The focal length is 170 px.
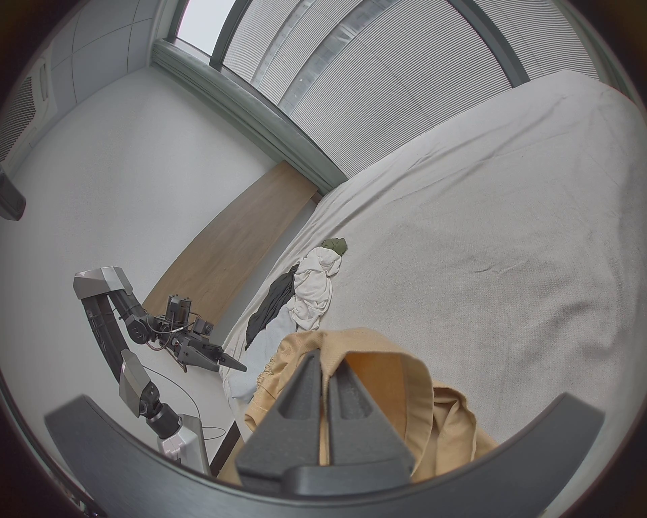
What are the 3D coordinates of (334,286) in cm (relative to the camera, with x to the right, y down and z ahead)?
(3.0, 7.1, 45.5)

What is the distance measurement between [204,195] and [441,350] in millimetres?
1346

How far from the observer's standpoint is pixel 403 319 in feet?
0.806

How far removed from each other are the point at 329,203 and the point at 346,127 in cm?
58.6

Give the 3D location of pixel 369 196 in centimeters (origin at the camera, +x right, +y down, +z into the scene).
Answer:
(18.9, -25.5, 67.3)

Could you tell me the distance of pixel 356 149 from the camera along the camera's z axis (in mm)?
1141

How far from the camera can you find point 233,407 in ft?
1.285

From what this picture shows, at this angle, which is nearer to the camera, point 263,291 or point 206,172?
point 263,291

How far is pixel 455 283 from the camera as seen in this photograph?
21.4 cm

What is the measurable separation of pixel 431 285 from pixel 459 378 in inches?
5.56

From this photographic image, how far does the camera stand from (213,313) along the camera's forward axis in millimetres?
829

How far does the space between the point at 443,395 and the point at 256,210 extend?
1.226m

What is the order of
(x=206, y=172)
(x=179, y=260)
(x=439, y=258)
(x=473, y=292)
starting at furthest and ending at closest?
1. (x=206, y=172)
2. (x=179, y=260)
3. (x=439, y=258)
4. (x=473, y=292)

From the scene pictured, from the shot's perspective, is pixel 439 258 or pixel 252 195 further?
pixel 252 195

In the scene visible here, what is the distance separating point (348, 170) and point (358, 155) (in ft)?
0.495

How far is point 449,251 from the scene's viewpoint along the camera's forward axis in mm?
253

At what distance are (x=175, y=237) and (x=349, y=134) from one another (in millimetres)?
1331

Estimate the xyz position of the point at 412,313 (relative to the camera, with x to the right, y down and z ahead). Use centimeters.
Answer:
(13.6, 8.1, 24.0)

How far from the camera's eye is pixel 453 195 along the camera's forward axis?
12.39 inches

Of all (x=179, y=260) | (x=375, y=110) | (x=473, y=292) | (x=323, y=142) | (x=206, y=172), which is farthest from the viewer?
(x=323, y=142)

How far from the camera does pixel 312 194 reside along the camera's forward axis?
4.601ft

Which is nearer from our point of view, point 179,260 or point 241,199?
point 179,260

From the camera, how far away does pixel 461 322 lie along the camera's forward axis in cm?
17.5
